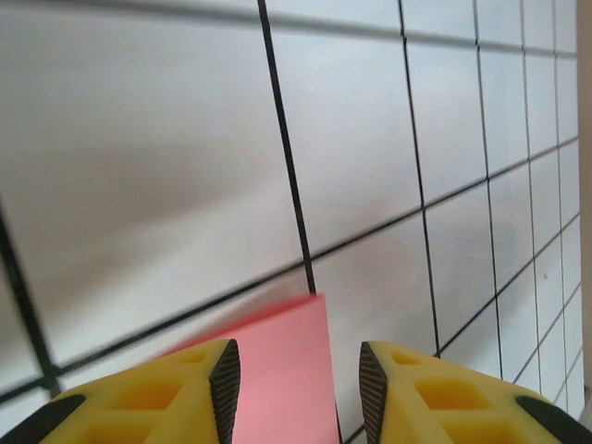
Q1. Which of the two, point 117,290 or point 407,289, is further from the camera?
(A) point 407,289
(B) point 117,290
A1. (A) point 407,289

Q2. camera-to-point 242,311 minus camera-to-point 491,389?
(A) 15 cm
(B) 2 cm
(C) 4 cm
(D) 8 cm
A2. (D) 8 cm

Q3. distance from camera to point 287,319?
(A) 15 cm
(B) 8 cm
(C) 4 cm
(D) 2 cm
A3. (A) 15 cm

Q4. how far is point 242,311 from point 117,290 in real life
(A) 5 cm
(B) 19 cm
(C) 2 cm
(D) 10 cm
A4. (A) 5 cm

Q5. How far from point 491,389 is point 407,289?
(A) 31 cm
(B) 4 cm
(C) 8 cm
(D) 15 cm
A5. (D) 15 cm

